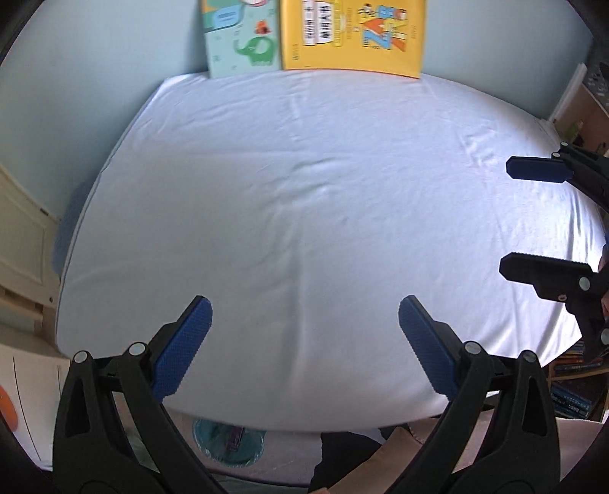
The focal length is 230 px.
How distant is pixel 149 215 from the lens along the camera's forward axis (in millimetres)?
274

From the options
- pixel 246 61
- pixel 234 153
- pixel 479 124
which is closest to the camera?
pixel 234 153

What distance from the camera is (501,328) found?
0.648ft

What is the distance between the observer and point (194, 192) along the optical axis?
0.285 meters

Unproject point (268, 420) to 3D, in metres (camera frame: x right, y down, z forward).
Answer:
(-0.037, 0.172, 0.176)

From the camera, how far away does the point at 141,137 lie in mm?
352

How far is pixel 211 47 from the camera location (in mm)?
365

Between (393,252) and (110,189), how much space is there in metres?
0.451

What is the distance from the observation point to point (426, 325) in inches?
3.05

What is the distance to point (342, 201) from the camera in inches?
10.68

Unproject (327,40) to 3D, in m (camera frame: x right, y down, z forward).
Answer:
(0.044, -0.421, 0.365)

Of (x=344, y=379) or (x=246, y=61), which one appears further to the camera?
(x=246, y=61)

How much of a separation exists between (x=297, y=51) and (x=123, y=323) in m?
0.570

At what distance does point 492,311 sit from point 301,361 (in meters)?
0.226

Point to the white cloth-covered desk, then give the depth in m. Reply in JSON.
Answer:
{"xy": [304, 209], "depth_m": 0.268}

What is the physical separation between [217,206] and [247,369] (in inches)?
7.41

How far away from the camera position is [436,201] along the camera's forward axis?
0.269 m

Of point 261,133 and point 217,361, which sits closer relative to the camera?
point 217,361

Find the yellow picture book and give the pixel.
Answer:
(351, 34)
